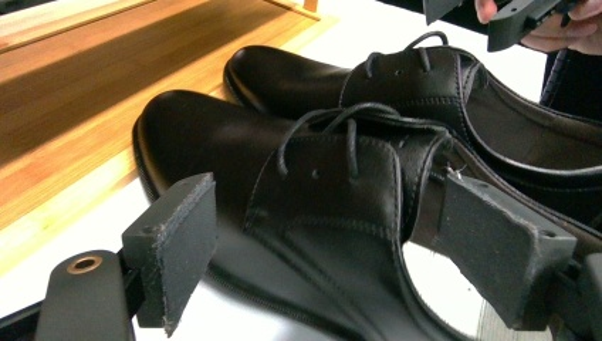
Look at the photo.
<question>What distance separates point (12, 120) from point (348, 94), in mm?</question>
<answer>262</answer>
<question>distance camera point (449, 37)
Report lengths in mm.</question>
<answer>429</answer>
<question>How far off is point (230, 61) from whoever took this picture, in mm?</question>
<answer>275</answer>
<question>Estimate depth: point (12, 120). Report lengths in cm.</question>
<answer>24.2</answer>
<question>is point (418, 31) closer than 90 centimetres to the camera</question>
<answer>Yes</answer>
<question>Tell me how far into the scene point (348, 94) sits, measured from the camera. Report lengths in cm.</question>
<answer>19.7</answer>
